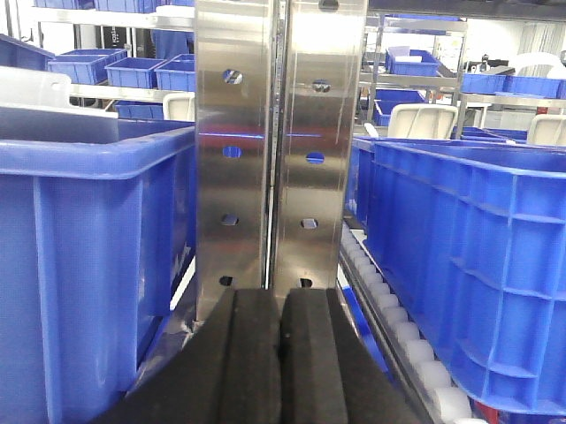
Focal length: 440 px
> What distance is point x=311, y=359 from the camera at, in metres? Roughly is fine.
0.08 metres
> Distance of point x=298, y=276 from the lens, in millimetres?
325 millimetres
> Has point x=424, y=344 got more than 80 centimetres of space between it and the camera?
No
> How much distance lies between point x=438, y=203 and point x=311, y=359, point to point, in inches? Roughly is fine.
13 inches
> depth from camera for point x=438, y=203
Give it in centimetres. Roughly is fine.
38 centimetres
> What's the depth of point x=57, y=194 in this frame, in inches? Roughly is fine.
9 inches
